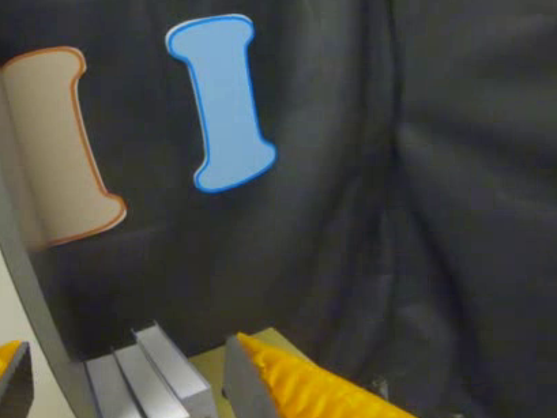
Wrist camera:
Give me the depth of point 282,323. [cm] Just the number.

88.1

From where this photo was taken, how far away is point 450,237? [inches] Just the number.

33.1

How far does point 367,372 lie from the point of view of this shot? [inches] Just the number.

43.1

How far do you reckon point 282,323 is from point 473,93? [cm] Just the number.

61.3

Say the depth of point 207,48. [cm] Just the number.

61.1

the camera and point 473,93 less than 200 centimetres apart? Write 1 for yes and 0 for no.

1

